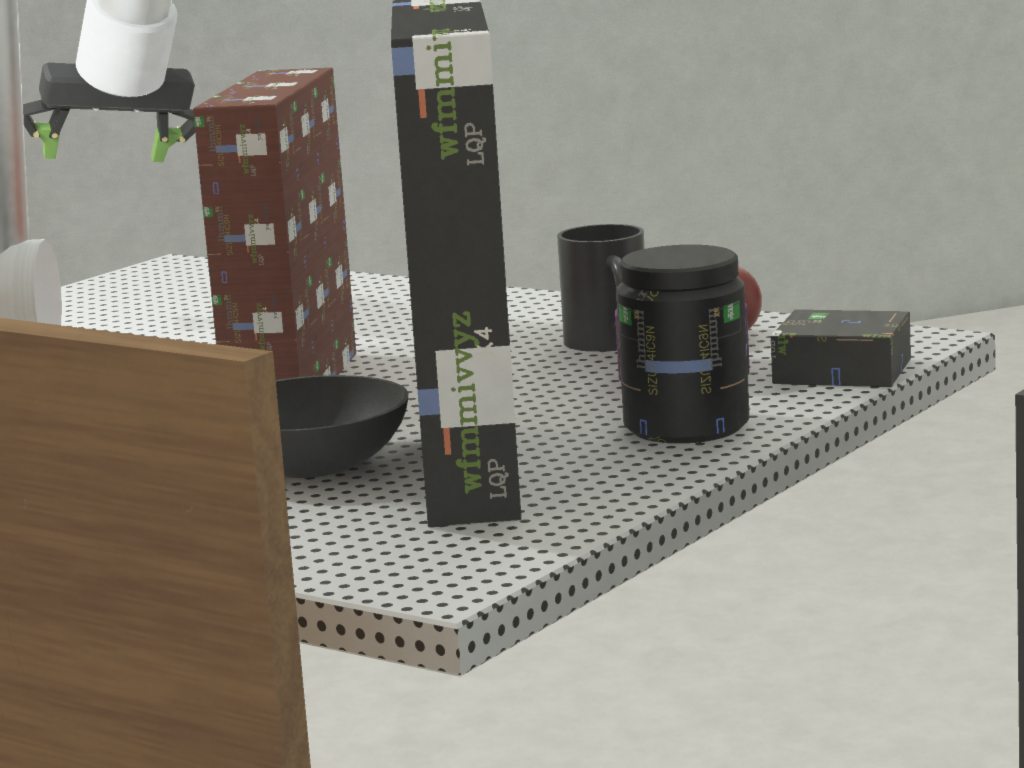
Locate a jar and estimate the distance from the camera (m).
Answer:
[682, 343], 1.571 m

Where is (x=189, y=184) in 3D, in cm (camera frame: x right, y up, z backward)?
(-65.0, 40.2, -497.6)

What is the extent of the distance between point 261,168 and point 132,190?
333.3 cm

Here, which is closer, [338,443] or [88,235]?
[338,443]

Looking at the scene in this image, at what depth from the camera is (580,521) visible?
1.46 m

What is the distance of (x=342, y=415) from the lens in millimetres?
1645

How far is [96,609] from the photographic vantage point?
4.028ft

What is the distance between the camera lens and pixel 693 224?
17.594 ft

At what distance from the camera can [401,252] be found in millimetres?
5157

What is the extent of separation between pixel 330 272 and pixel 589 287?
0.19 metres

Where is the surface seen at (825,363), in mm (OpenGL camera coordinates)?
(216, 14, -1703)

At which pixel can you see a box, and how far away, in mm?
(455,260), 1420 mm

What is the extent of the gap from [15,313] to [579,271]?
42.8 cm

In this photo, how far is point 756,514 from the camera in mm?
4343

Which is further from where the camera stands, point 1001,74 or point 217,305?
point 1001,74

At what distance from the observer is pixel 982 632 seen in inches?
146.95

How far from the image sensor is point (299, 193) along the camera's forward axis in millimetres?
1714

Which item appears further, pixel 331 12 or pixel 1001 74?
pixel 1001 74

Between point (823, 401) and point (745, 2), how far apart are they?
372.0 cm
